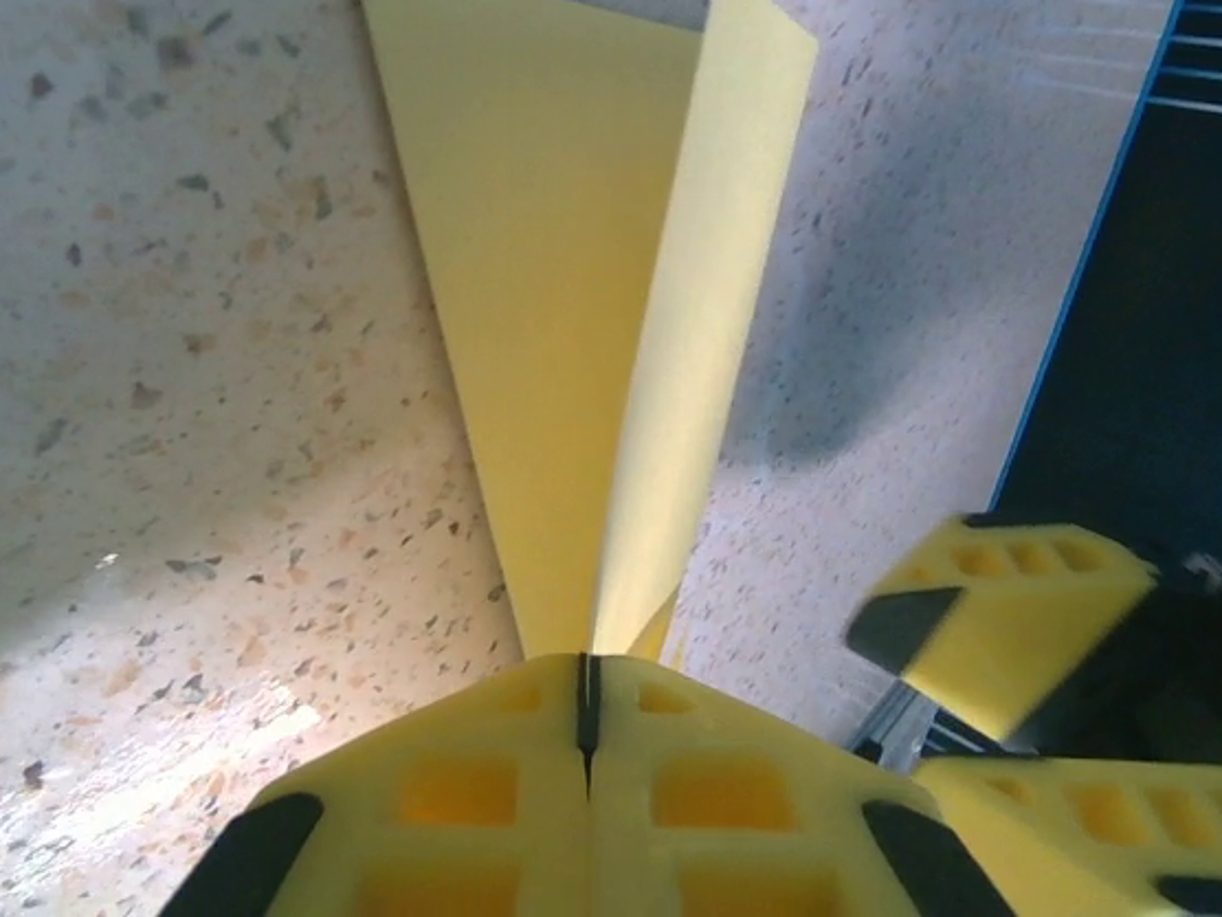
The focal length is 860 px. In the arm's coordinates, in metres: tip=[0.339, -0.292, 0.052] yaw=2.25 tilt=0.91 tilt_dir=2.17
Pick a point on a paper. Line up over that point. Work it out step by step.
Paper: at (557, 236)
Going straight down, the gripper lands at: (352, 546)
Gap right in the image: about 0.041 m
Gap up in the image: about 0.033 m
Image right, in the arm's axes = (cos(yaw), sin(yaw)) = (cos(2.25), sin(2.25)) = (-0.628, 0.778)
Image up, in the arm's axes = (-sin(yaw), cos(yaw)) = (-0.778, -0.628)
Move = gap right * image right + gap up * image up = 0.041 * (-0.628, 0.778) + 0.033 * (-0.778, -0.628) = (-0.051, 0.011) m
Goal = tip + move = (0.339, -0.292) + (-0.051, 0.011) = (0.288, -0.281) m
Length of the move = sqrt((-0.051)^2 + 0.011^2) = 0.052 m
Lined up before moving (within 0.02 m)? 0.052 >= 0.02, so no
